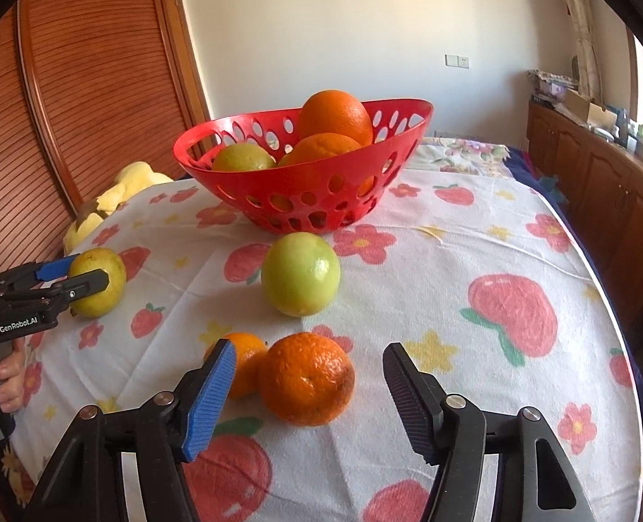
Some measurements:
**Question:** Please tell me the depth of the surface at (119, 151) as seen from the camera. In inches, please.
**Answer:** about 29.8 inches

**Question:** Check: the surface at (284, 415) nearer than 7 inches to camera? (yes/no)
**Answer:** yes

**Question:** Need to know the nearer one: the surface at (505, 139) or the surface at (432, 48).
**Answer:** the surface at (432, 48)

